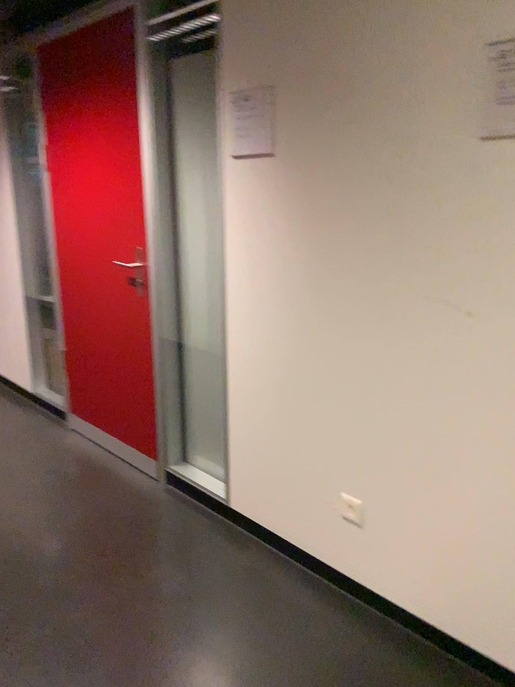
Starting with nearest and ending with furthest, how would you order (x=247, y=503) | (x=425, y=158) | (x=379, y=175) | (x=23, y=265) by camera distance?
(x=425, y=158), (x=379, y=175), (x=247, y=503), (x=23, y=265)

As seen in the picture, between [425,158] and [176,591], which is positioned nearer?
[425,158]

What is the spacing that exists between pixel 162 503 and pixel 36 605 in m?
0.76

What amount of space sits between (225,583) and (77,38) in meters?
2.47

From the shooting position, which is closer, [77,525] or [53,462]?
[77,525]

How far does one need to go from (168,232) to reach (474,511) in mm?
1657

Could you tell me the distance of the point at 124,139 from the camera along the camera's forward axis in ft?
8.39

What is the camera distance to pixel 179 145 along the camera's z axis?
2.43 meters

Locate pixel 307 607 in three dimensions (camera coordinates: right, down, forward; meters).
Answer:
(0.17, 0.90, 1.99)

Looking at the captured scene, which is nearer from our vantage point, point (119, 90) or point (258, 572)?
point (258, 572)

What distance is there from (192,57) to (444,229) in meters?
1.35

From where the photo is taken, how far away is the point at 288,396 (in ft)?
6.82

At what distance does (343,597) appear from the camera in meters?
2.04

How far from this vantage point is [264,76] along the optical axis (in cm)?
189

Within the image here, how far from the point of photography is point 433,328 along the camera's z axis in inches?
63.3

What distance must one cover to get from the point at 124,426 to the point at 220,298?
1016mm

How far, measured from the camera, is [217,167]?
229 centimetres

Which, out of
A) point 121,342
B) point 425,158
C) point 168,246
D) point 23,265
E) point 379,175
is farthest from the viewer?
point 23,265

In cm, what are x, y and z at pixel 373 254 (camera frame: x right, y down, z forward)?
(34, -26, 171)

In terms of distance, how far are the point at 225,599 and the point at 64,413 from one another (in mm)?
2004

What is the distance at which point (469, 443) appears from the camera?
62.4 inches

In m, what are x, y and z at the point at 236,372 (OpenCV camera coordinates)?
(-0.08, 0.11, 2.26)

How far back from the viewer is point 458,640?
5.68ft
